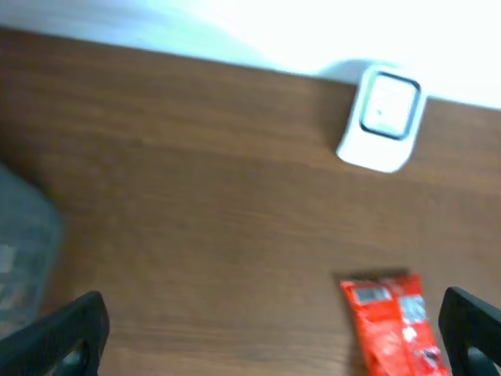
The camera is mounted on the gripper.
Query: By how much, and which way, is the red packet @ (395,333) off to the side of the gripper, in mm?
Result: right by 148
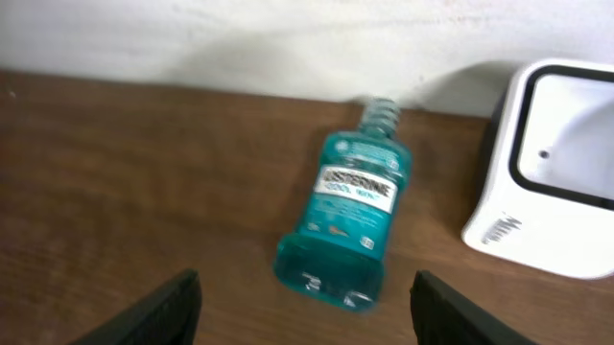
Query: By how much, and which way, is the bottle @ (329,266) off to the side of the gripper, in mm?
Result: right by 16
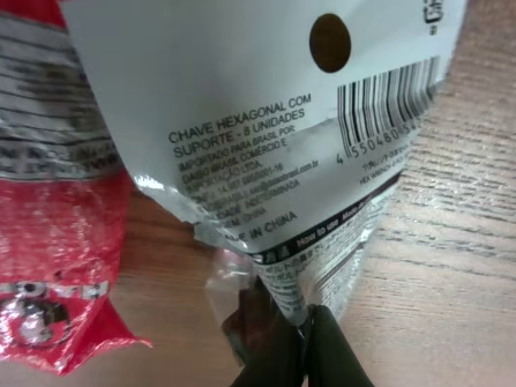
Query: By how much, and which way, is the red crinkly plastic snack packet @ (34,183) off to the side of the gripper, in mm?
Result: left by 52
